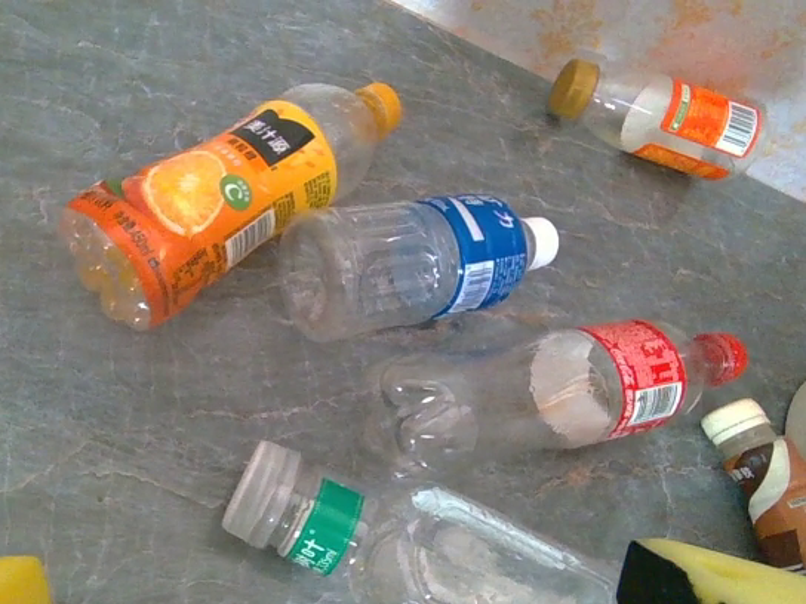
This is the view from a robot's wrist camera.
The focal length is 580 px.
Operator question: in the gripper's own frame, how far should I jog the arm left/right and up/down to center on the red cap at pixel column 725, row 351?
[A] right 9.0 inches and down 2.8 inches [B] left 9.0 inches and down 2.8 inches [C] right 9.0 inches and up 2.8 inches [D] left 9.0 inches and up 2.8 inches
[A]

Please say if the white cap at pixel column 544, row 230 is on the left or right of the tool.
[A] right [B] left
[A]

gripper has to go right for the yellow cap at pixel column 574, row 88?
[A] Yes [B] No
[A]

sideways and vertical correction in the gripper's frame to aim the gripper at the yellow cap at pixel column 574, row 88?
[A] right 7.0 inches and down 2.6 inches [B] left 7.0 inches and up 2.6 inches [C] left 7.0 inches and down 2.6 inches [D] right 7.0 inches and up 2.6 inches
[D]

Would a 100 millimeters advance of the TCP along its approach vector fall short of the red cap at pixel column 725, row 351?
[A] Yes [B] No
[A]

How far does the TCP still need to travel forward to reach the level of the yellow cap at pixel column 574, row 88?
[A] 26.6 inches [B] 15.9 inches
[B]

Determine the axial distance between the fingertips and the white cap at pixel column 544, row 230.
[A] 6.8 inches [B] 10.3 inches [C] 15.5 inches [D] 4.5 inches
[B]

